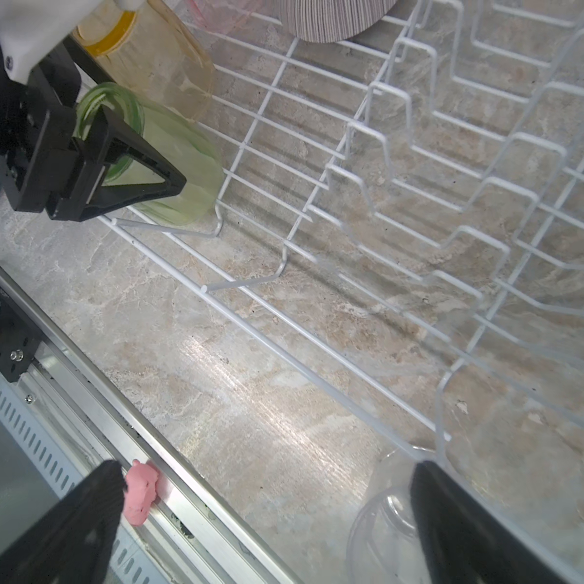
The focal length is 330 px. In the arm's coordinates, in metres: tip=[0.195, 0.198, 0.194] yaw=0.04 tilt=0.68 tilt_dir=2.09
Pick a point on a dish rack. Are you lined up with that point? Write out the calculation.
Dish rack: at (495, 165)
Going straight down, the gripper lands at: (343, 386)
Error right in the picture ≈ 0.115 m
Error up in the picture ≈ 0.153 m
Picture right, in the arm's axes = (cos(yaw), sin(yaw)) = (cos(0.04), sin(0.04)) = (0.999, 0.040)
Picture up, in the arm's axes = (-sin(yaw), cos(yaw)) = (-0.040, 0.999)
Move = error right · picture right + error up · picture up = 0.115 · (0.999, 0.040) + 0.153 · (-0.040, 0.999) = (0.109, 0.157) m
Target = tip + move = (0.195, 0.198) + (0.109, 0.157) = (0.304, 0.355) m
Length of the move = √(0.109² + 0.157²) = 0.191 m
Lined up (within 0.02 m)? 0.191 ≥ 0.02, so no
